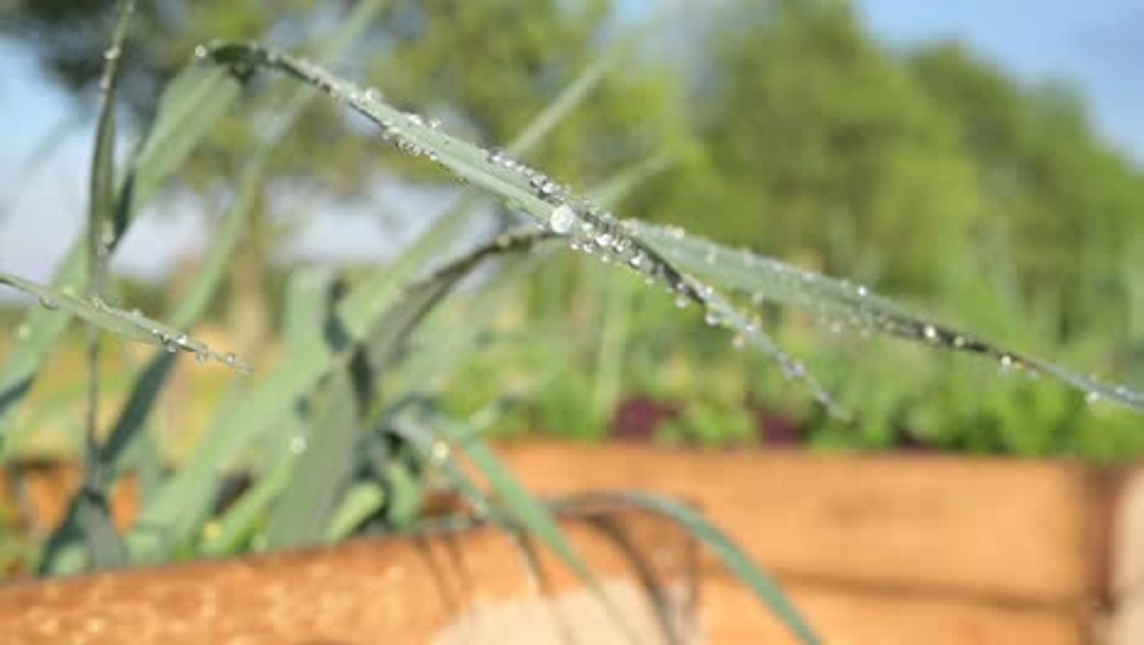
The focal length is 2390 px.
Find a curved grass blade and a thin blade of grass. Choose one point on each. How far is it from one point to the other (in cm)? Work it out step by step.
Curved grass blade: at (502, 182), depth: about 75.5 cm
Thin blade of grass: at (306, 365), depth: about 109.9 cm
Offset across the image: about 11.8 cm
Depth offset = 109.9 - 75.5 = 34.4 cm
Total distance = sqrt(offset across the image^2 + depth offset^2) = sqrt(11.8^2 + 34.4^2) = 36.4 cm
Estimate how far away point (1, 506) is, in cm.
151.9
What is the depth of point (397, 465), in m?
1.240
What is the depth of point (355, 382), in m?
1.107
